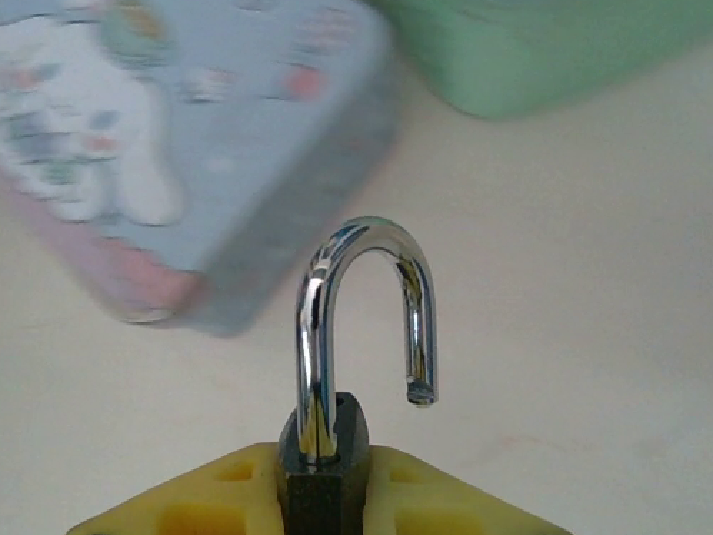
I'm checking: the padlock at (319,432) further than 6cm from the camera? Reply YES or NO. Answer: YES
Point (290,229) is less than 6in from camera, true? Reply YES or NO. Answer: NO
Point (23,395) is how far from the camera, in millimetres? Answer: 255mm
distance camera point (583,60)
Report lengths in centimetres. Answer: 21.1cm
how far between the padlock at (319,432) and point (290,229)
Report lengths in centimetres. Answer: 14.4cm
